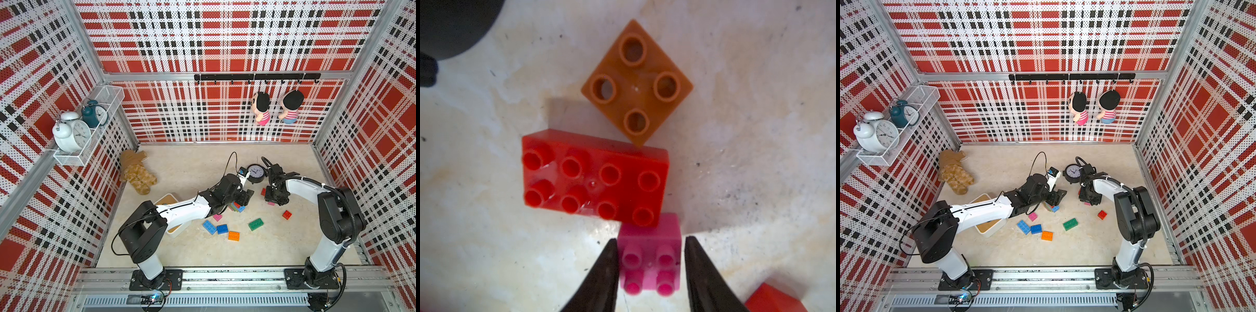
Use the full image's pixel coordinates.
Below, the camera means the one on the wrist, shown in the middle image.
Determine how far the end effector tips are from the pink block seen at column 650, row 259.
1.1 cm
The brown four-stud block seen at column 636, row 81: how far in front of the fingers, along the direction the hand points?
0.7 cm
I need the offset from my fingertips to the red eight-stud block seen at column 593, row 178 along my own left/right, up/down and forward/back axes.
2.5 cm left, 4.4 cm up, 0.1 cm forward
Is the pointing axis of your fingers within 4 cm of the brown four-stud block seen at column 636, row 81? Yes or no?
no
